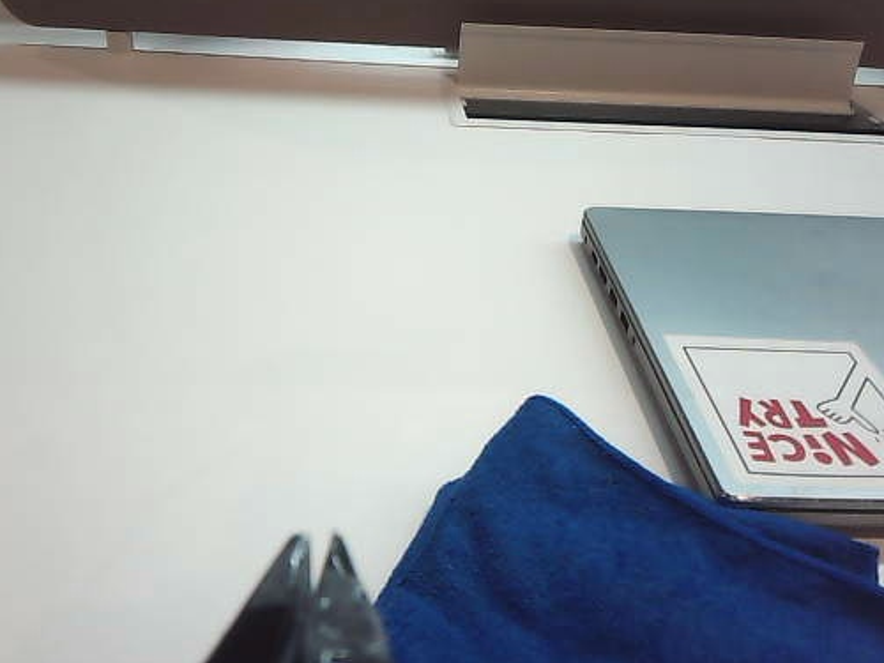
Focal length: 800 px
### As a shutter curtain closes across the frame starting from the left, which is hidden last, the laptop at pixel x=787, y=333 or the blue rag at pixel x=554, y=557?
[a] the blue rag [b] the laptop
[b] the laptop

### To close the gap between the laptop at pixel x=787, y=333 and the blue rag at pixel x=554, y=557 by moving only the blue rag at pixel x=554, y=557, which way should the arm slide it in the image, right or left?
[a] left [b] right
[b] right

